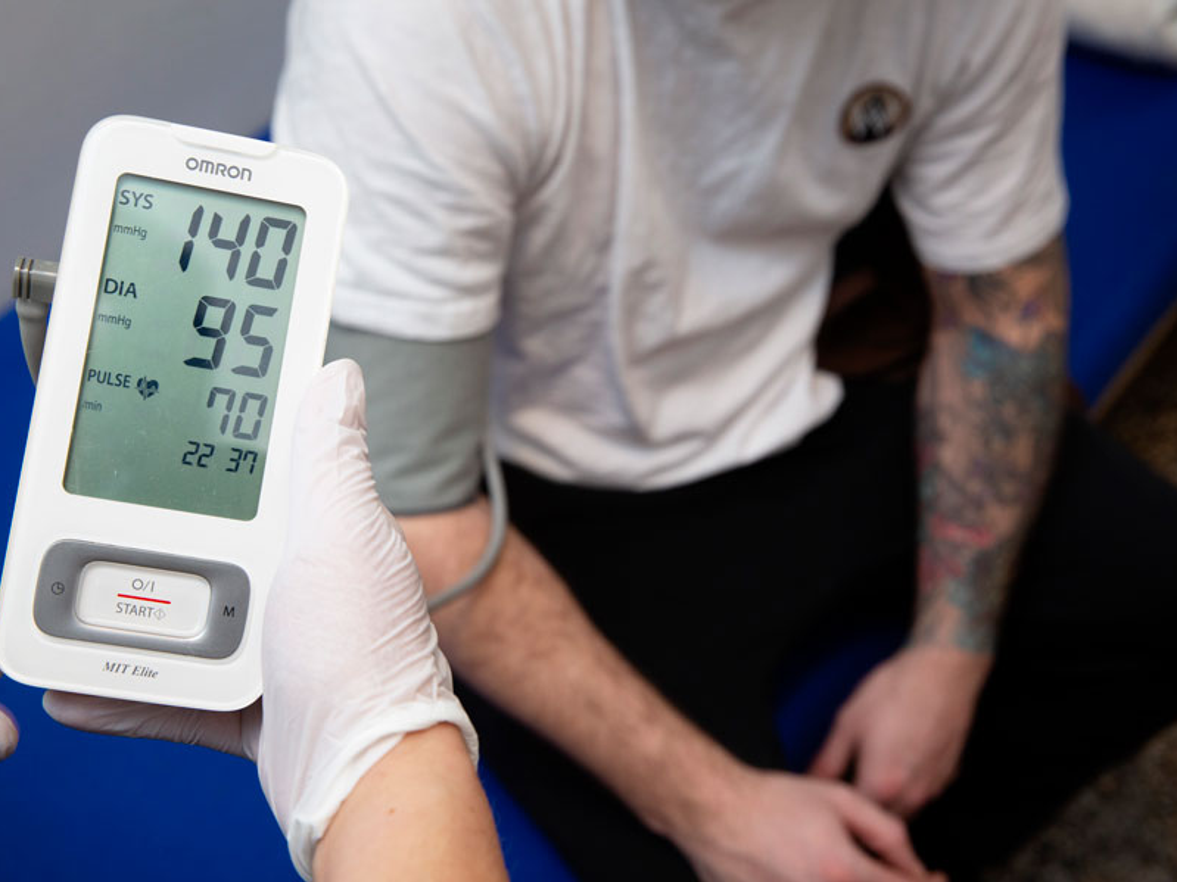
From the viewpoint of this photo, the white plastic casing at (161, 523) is 18.2 in away.
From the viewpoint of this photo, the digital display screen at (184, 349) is 18.1 in away.
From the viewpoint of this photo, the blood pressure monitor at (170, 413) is 18.2 in away.
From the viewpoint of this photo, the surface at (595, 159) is 25.2 in away.
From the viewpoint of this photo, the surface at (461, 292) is 23.4 in away.
